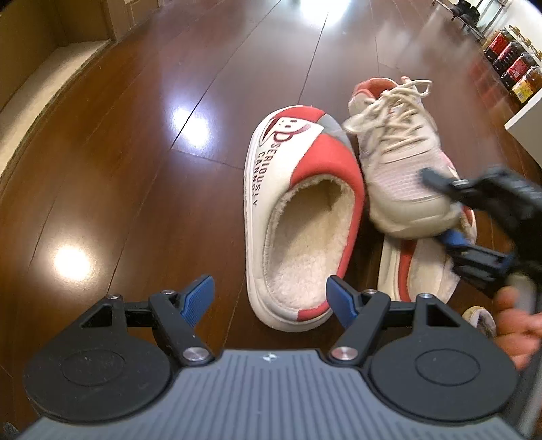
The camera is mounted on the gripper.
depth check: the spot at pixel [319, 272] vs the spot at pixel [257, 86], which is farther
the spot at pixel [257, 86]
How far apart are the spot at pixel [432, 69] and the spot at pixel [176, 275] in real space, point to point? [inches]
29.6 inches
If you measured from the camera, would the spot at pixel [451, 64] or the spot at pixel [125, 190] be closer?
the spot at pixel [125, 190]
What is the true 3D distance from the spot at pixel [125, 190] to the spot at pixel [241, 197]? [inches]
5.5 inches
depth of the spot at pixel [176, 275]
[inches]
9.6 inches
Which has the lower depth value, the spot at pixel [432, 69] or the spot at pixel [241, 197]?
the spot at pixel [241, 197]
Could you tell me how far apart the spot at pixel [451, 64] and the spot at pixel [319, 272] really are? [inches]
33.7 inches
